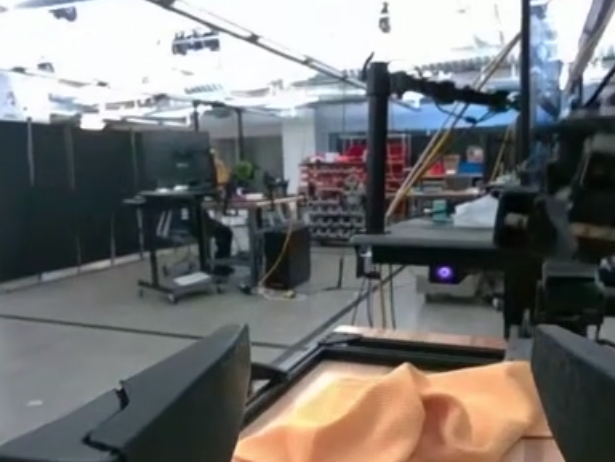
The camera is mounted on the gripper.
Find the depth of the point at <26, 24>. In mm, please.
5000 mm
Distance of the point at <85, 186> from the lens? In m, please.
4.94 m
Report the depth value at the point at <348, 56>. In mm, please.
5012 mm
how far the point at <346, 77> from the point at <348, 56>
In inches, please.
8 in
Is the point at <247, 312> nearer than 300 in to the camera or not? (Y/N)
Y
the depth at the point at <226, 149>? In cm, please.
551 cm
